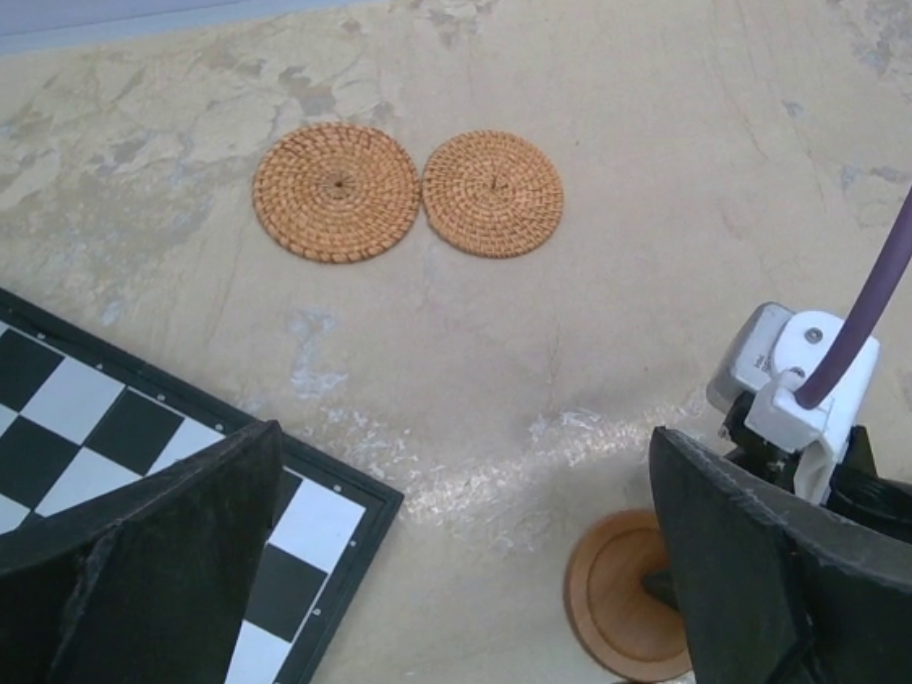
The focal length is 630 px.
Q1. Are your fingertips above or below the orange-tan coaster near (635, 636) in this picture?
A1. Above

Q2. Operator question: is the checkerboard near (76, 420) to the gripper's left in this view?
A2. Yep

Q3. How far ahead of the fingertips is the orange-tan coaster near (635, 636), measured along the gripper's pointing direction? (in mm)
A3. 25

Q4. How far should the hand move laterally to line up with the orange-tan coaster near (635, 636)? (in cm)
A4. right by 8.2

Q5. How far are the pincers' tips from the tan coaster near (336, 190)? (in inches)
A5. 12.0

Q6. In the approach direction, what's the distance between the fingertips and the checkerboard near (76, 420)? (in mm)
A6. 103

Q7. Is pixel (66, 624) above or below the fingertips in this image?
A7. Below

